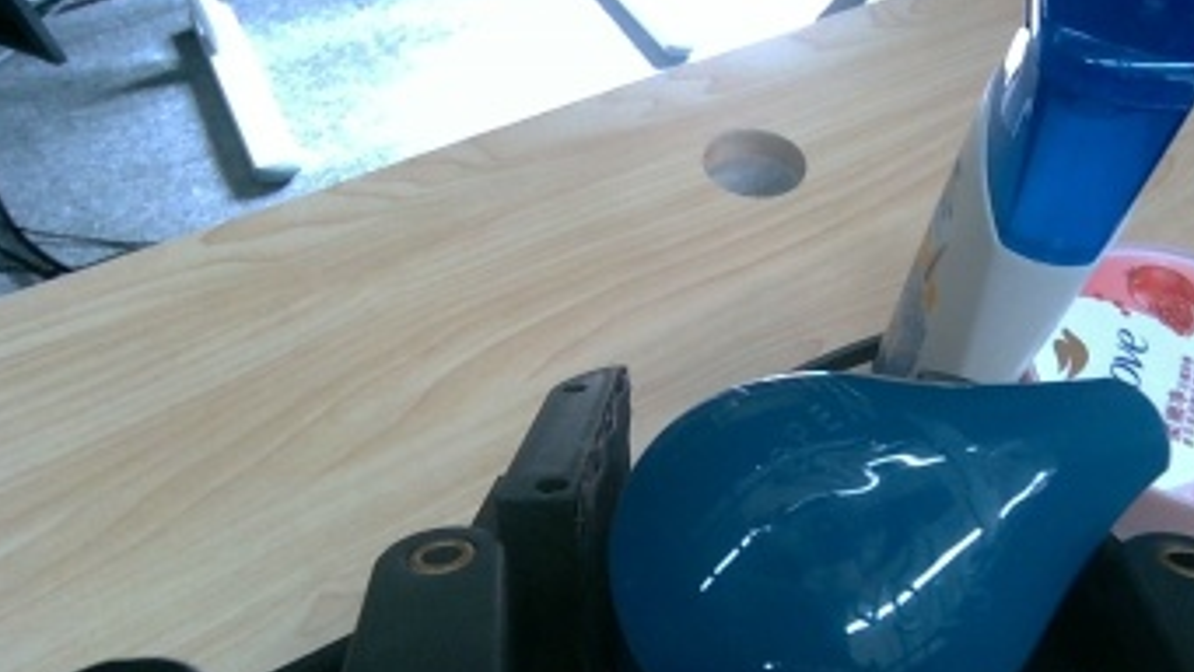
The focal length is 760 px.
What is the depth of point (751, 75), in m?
0.404
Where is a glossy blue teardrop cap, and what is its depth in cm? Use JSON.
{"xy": [863, 519], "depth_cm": 7.3}
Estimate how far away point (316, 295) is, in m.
0.307
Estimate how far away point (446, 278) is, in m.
0.316
